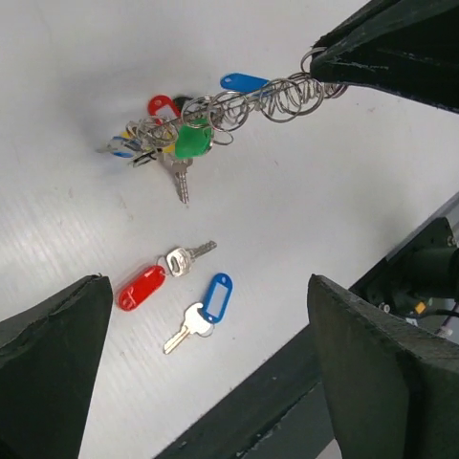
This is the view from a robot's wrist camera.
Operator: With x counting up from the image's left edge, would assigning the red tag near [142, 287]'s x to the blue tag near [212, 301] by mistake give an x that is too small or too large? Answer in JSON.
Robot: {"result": "too small"}
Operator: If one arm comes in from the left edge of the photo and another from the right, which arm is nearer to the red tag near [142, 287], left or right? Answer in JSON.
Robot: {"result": "left"}
